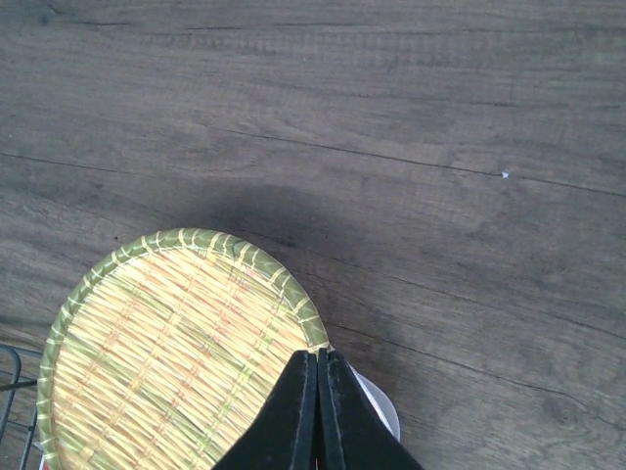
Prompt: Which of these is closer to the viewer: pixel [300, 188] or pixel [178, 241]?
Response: pixel [178, 241]

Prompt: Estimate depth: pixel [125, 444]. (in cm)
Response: about 22.0 cm

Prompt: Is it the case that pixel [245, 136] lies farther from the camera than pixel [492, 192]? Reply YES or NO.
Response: YES

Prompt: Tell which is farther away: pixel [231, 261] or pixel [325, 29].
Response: pixel [325, 29]

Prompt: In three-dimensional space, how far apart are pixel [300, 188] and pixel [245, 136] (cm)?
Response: about 6.2 cm

